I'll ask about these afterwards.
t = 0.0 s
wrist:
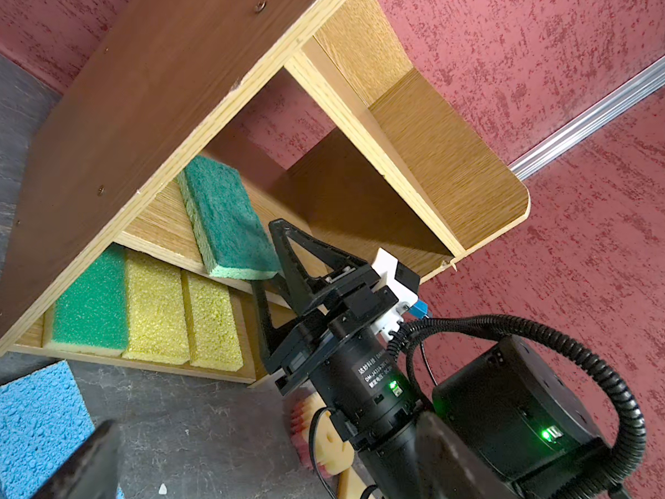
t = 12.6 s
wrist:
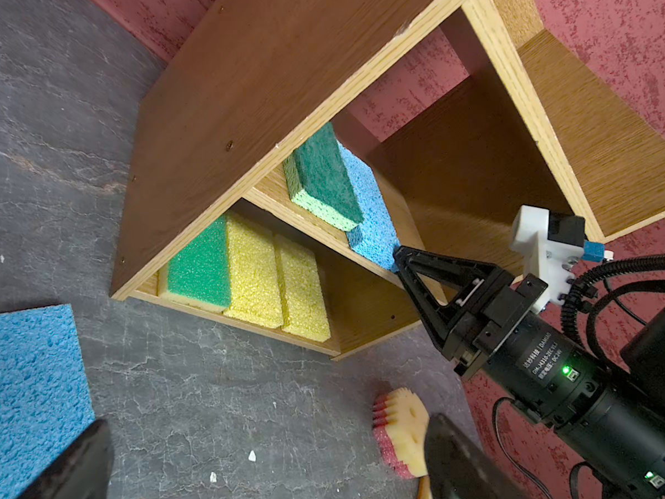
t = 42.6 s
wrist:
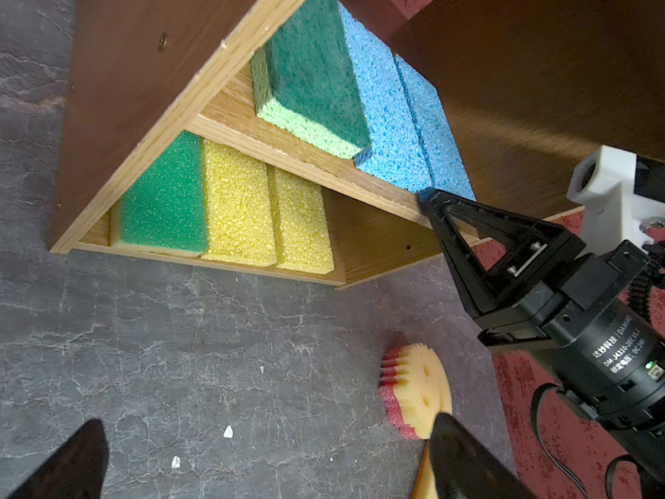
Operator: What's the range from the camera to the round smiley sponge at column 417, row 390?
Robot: It's 47 centimetres away.
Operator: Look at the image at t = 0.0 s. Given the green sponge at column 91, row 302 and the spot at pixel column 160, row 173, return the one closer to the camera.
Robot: Going with the spot at pixel column 160, row 173.
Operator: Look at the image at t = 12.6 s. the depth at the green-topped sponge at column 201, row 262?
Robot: Estimated at 35 centimetres.
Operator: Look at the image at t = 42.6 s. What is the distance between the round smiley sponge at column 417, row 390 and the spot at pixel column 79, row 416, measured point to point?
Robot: About 36 centimetres.
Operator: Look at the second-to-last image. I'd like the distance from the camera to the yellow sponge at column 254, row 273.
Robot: The yellow sponge at column 254, row 273 sits about 42 centimetres away.
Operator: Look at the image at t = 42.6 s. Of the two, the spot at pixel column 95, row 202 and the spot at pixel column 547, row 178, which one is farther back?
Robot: The spot at pixel column 547, row 178, by depth.
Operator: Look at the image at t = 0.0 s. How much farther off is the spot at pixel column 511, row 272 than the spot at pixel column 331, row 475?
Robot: My estimate is 37 centimetres.
